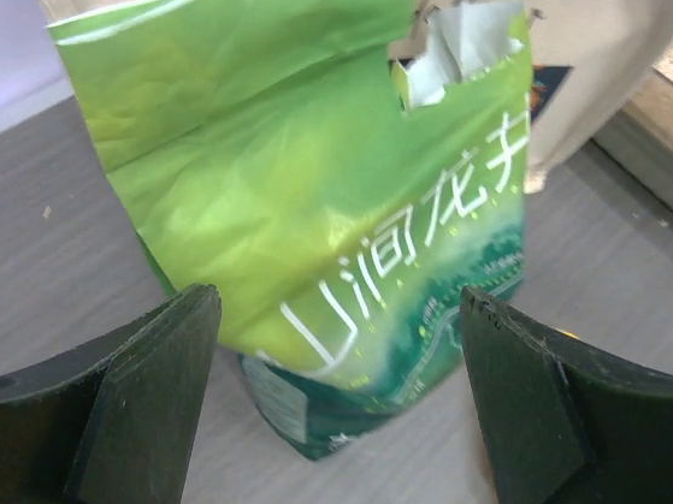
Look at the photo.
Length of the straight line joining the spot at pixel (314,391) and the spot at pixel (154,52)?
(1) 2.0 inches
(2) 7.2 inches
(3) 3.8 inches
2
Could you estimate how much farther the spot at pixel (332,274) is from the camera than the spot at pixel (154,52)?
(1) 1.4 inches
(2) 2.8 inches
2
How far does the camera sit from the spot at pixel (260,455)?
(1) 8.5 inches
(2) 5.4 inches
(3) 13.6 inches
3
The spot at pixel (314,391) — depth?
(1) 15.9 inches
(2) 9.9 inches
2
What is the true 3D distance from the spot at pixel (47,214) to the spot at pixel (448,247)?
(1) 23.2 inches
(2) 13.1 inches
2
